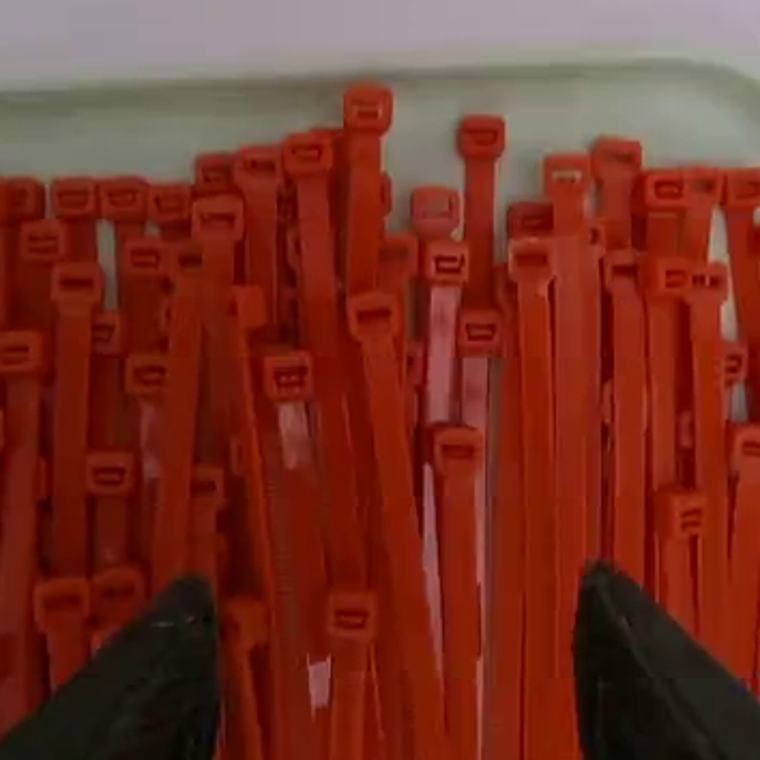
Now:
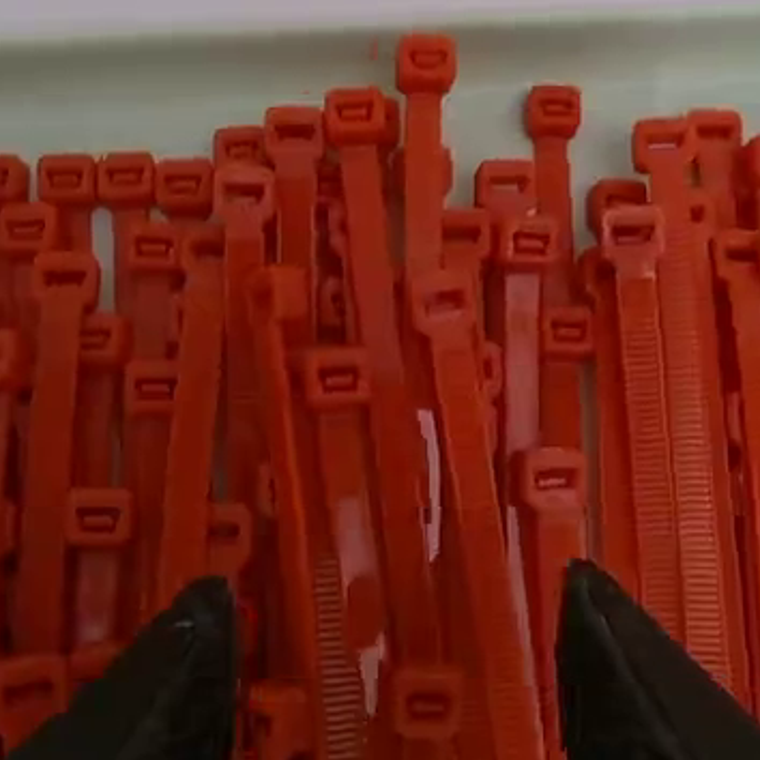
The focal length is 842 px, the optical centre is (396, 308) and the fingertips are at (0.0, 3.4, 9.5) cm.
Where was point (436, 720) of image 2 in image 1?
[359, 628]
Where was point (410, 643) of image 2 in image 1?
[341, 571]
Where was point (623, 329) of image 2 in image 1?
[521, 334]
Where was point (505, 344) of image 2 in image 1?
[428, 341]
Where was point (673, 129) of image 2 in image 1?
[577, 163]
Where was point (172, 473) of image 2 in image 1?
[164, 443]
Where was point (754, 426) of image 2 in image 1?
[621, 411]
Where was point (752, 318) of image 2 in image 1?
[629, 325]
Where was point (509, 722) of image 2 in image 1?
[414, 628]
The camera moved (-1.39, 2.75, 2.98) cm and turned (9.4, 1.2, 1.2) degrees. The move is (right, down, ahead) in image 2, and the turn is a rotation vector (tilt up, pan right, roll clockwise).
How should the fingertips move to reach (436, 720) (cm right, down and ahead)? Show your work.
In image 1: (359, 628)
Lens distortion: small
Without the rotation = (359, 628) rotated by (-9.4, -1.2, -1.2) degrees = (346, 800)
Parallax in x = 346 - 436 = -90 px
Pixels from centre = 346 - 396 = -50 px
Depth = (focal length * move right - pixels from centre * move ahead) / parallax = (842 * (-1.39) - (-50) * 2.98) / (-90) = (-1170.38 - (-149)) / (-90) = -1021.38 / (-90) = 11.3 cm
Right of the camera = (x - centre x) * depth / focal length = (436 - 396) * 11.3 / 842 = 0.5 cm
Down from the camera = (y - centre y) * depth / focal length = (720 - 308) * 11.3 / 842 = 5.5 cm
Offset = (right, down, depth) - fingertips = (0.5, 5.5, 11.3) - (0.0, 3.4, 9.5) = (0.5, 2.1, 1.8) cm
Would the fingertips close on that exact spot? no
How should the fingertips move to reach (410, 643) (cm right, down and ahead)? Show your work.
In image 1: (341, 571)
Lens distortion: small
Without the rotation = (341, 571) rotated by (-9.4, -1.2, -1.2) degrees = (326, 734)
Parallax in y = 734 - 643 = 91 px
Pixels from centre = 734 - 308 = 426 px
Depth = (focal length * move down - pixels from centre * move ahead) / parallax = (842 * 2.75 - 426 * 2.98) / 91 = (2315.5 - 1269.48) / 91 = 1046.02 / 91 = 11.5 cm
Right of the camera = (x - centre x) * depth / focal length = (410 - 396) * 11.5 / 842 = 0.2 cm
Down from the camera = (y - centre y) * depth / focal length = (643 - 308) * 11.5 / 842 = 4.6 cm
Offset = (right, down, depth) - fingertips = (0.2, 4.6, 11.5) - (0.0, 3.4, 9.5) = (0.2, 1.2, 2.0) cm
Would the fingertips close on that exact spot? no
